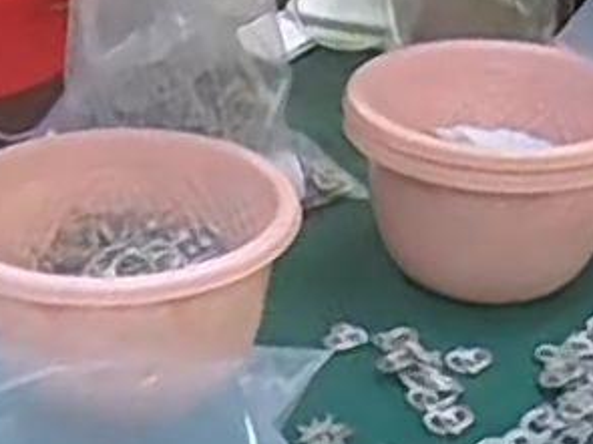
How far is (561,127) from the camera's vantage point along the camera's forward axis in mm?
722

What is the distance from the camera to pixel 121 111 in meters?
0.72

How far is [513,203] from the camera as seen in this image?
2.005 feet

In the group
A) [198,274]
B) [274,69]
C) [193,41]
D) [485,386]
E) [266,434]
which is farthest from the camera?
[274,69]

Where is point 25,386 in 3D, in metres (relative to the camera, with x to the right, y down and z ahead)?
(-0.103, 0.063, 0.510)

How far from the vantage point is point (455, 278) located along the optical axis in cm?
65.6

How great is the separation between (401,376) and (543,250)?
96 mm

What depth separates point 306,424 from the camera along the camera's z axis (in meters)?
0.57

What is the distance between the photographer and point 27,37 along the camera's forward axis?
0.88 metres

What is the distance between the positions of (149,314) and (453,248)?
0.18 meters

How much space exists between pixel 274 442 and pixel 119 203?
209 millimetres

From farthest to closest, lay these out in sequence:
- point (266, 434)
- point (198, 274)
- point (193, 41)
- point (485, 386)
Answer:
1. point (193, 41)
2. point (485, 386)
3. point (198, 274)
4. point (266, 434)

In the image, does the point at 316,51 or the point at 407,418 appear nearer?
the point at 407,418

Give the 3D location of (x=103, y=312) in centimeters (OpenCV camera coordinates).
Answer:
(-7.5, 3.6, 52.0)

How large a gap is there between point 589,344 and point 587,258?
0.06 m

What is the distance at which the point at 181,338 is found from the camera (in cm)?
53.6

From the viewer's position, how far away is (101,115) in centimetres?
70.5

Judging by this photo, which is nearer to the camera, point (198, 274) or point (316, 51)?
point (198, 274)

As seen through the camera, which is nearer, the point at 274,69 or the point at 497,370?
the point at 497,370

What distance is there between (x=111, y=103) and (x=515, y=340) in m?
0.25

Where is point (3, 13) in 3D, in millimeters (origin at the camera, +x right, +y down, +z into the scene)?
(-188, -134, 878)

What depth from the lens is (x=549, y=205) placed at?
0.61 m

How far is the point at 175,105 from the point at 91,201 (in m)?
0.11
